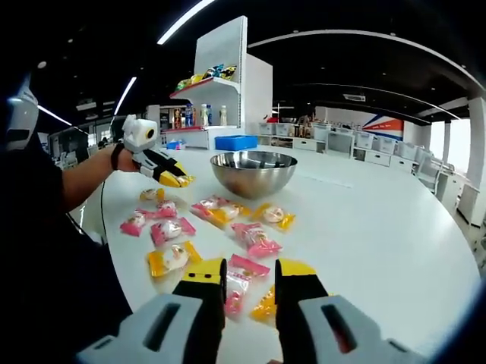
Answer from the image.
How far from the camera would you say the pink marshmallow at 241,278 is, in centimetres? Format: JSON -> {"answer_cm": 14.8}
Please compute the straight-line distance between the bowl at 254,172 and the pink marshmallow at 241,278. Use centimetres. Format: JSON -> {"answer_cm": 18.1}
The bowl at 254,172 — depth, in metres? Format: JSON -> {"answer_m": 0.282}
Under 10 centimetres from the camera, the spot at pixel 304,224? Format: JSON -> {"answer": false}
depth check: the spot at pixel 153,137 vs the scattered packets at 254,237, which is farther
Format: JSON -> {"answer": "spot at pixel 153,137"}
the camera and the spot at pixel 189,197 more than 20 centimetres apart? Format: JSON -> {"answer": true}
